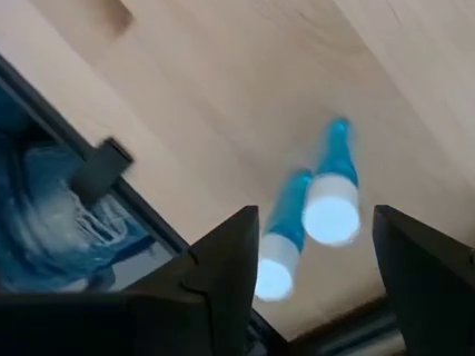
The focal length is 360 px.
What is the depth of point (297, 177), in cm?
23.4
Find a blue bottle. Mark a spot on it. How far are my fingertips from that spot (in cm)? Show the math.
Where the fingertips would meet: at (315, 217), depth: about 10.9 cm
Blue bottle: at (332, 216), depth: about 14.6 cm
Ahead = object depth - fingertip depth = 14.6 - 10.9 = 3.7 cm
Right of the fingertips: about 1.0 cm
Down from the fingertips: about 0.6 cm
Distance = sqrt(ahead^2 + right^2 + down^2) = sqrt(3.7^2 + 1.0^2 + 0.6^2) = 3.9 cm
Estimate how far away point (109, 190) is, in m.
0.27
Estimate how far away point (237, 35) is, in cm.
21.0
